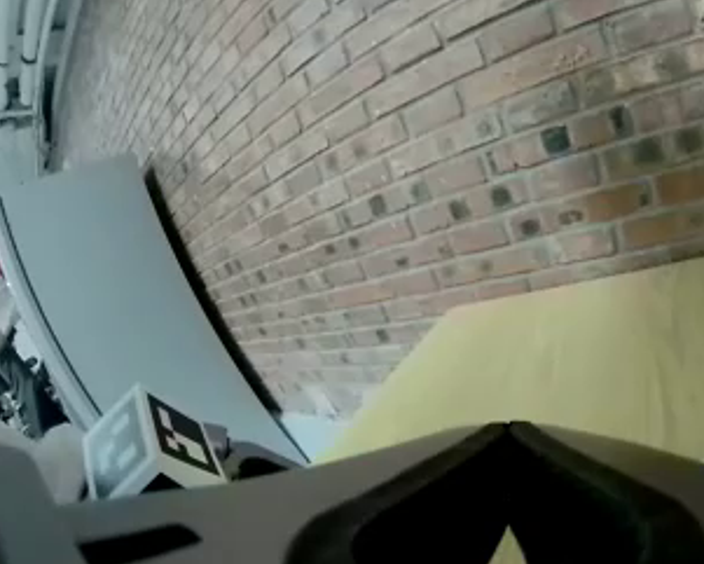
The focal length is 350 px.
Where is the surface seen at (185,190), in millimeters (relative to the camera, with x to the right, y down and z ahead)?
(-582, -293, 1253)

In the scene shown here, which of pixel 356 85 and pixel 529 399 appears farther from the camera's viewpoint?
pixel 356 85

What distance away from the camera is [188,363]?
1.368 meters

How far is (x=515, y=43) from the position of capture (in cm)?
41.1

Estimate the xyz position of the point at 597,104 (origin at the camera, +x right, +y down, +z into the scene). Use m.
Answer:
(0.326, -0.257, 0.371)

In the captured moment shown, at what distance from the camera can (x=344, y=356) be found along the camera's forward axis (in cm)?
105.7

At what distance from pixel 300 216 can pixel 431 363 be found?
51.6cm

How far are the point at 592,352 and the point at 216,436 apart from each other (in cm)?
38.3

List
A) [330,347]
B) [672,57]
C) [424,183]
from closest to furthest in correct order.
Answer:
[672,57] < [424,183] < [330,347]

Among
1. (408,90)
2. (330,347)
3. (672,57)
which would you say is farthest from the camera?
(330,347)

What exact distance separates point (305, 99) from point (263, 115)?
15.5 cm

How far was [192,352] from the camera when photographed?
1.383 metres

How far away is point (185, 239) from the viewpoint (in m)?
1.417

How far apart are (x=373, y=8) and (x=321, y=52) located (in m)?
0.147

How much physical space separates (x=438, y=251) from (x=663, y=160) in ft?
1.436

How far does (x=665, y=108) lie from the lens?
1.009 feet

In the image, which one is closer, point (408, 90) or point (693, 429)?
point (693, 429)

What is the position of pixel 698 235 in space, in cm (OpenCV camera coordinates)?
(49.4, -6.2, 34.1)

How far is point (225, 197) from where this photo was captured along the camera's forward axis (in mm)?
1091

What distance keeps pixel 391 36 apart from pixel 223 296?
1108 mm

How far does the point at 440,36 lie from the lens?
1.585 ft

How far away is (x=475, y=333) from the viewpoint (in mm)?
550

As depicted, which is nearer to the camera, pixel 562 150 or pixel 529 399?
pixel 529 399
